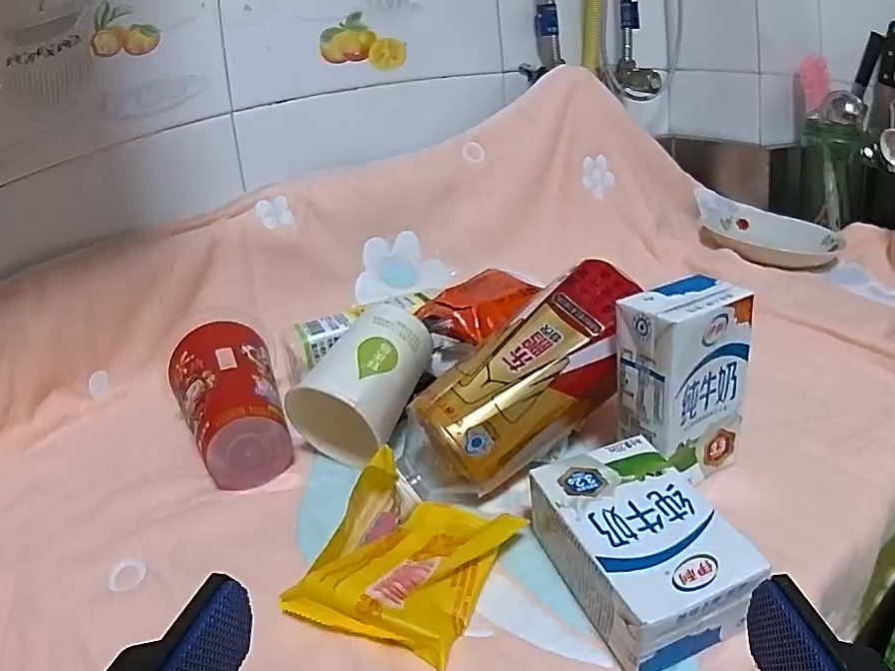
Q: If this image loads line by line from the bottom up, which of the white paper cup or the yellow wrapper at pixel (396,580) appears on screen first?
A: the yellow wrapper
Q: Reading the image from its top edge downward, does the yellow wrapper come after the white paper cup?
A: yes
